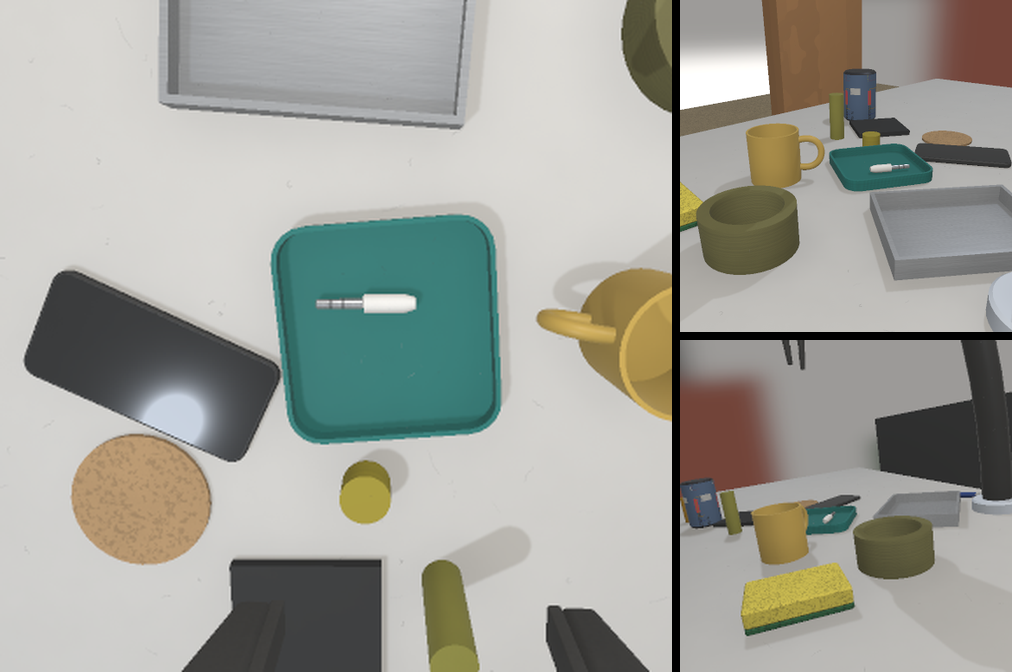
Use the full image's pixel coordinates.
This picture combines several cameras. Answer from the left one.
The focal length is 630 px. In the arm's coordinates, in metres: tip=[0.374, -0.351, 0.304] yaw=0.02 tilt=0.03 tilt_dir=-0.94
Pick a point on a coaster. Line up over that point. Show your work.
Coaster: pixel (140, 499)
Going straight down, the gripper lands at: (395, 322)
Gap right in the picture ≈ -0.172 m
Gap up in the picture ≈ -0.124 m
Picture right, in the arm's axes = (cos(yaw), sin(yaw)) = (cos(0.02), sin(0.02)) = (1.000, 0.020)
Picture up, in the arm's axes = (-sin(yaw), cos(yaw)) = (-0.020, 1.000)
Move = gap right * picture right + gap up * picture up = -0.172 * (1.000, 0.020) + (-0.124) * (-0.020, 1.000) = (-0.170, -0.127) m
New position = tip + move = (0.374, -0.351) + (-0.170, -0.127) = (0.204, -0.478) m
Distance to move = sqrt((-0.170)^2 + (-0.127)^2) = 0.212 m
Lined up to begin with (within 0.02 m)? 0.212 >= 0.02, so no
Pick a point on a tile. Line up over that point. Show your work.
Tile: pixel (319, 610)
Going straight down, the gripper lands at: (395, 322)
Gap right in the picture ≈ -0.051 m
Gap up in the picture ≈ -0.202 m
Picture right, in the arm's axes = (cos(yaw), sin(yaw)) = (cos(0.02), sin(0.02)) = (1.000, 0.020)
Picture up, in the arm's axes = (-sin(yaw), cos(yaw)) = (-0.020, 1.000)
Move = gap right * picture right + gap up * picture up = -0.051 * (1.000, 0.020) + (-0.202) * (-0.020, 1.000) = (-0.047, -0.203) m
New position = tip + move = (0.374, -0.351) + (-0.047, -0.203) = (0.327, -0.554) m
Distance to move = sqrt((-0.047)^2 + (-0.203)^2) = 0.208 m
Lined up to begin with (within 0.02 m)? 0.208 >= 0.02, so no
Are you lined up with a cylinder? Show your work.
Cylinder: pixel (364, 492)
Going straight down, the gripper lands at: (395, 322)
Gap right in the picture ≈ -0.018 m
Gap up in the picture ≈ -0.107 m
Picture right, in the arm's axes = (cos(yaw), sin(yaw)) = (cos(0.02), sin(0.02)) = (1.000, 0.020)
Picture up, in the arm's axes = (-sin(yaw), cos(yaw)) = (-0.020, 1.000)
Move = gap right * picture right + gap up * picture up = -0.018 * (1.000, 0.020) + (-0.107) * (-0.020, 1.000) = (-0.016, -0.107) m
New position = tip + move = (0.374, -0.351) + (-0.016, -0.107) = (0.358, -0.458) m
Distance to move = sqrt((-0.016)^2 + (-0.107)^2) = 0.108 m
Lined up (within 0.02 m)? 0.108 >= 0.02, so no
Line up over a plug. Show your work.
Plug: pixel (371, 303)
Going straight down, the gripper lands at: (395, 322)
Gap right in the picture ≈ -0.015 m
Gap up in the picture ≈ 0.013 m
Picture right, in the arm's axes = (cos(yaw), sin(yaw)) = (cos(0.02), sin(0.02)) = (1.000, 0.020)
Picture up, in the arm's axes = (-sin(yaw), cos(yaw)) = (-0.020, 1.000)
Move = gap right * picture right + gap up * picture up = -0.015 * (1.000, 0.020) + 0.013 * (-0.020, 1.000) = (-0.015, 0.013) m
New position = tip + move = (0.374, -0.351) + (-0.015, 0.013) = (0.359, -0.338) m
Distance to move = sqrt((-0.015)^2 + 0.013^2) = 0.01985 m
Lined up to begin with (within 0.02 m)? 0.01985 < 0.02, so yes
